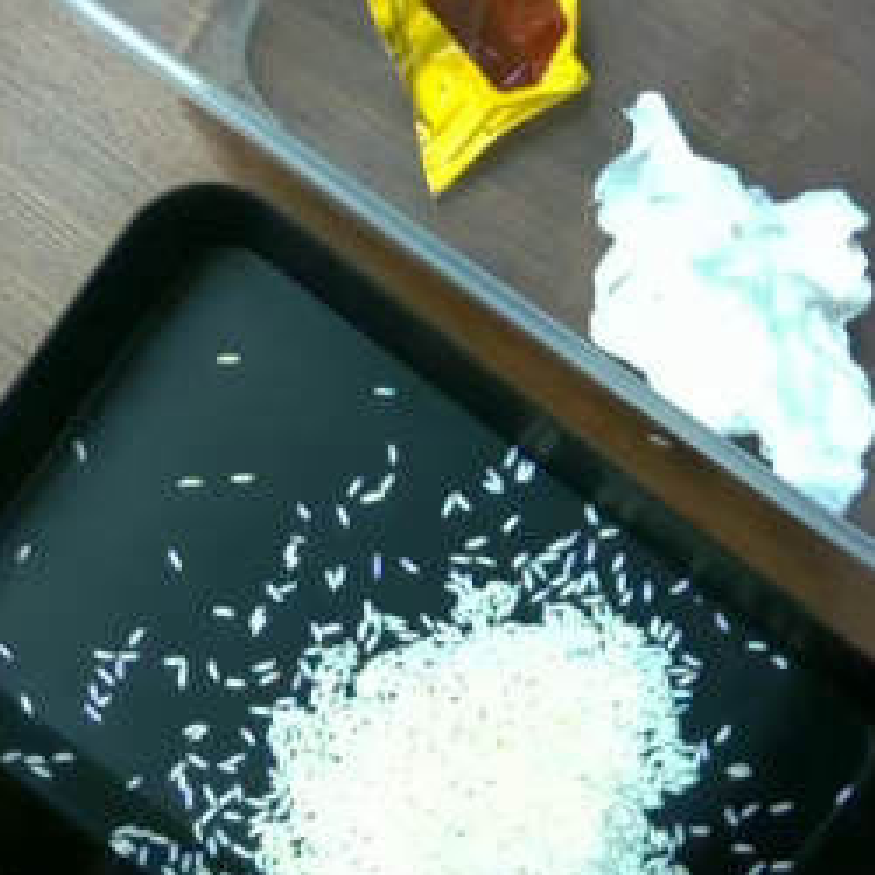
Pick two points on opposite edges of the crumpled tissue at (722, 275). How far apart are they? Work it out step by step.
Physical size ≈ 8.7 cm
Edge pixels: (594, 190), (862, 368)
Size in the image = √((862 − 594)² + (368 − 190)²) = 322 px
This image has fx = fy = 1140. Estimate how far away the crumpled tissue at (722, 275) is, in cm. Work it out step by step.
Distance = focal length × physical size / size in the image = 1140 × 8.7 / 322 = 30.8 cm
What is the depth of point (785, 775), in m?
0.33
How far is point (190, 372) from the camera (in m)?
0.33
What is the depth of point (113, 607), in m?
0.33
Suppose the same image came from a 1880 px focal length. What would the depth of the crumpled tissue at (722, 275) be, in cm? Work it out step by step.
Distance = focal length × physical size / size in the image = 1880 × 8.7 / 322 = 50.8 cm
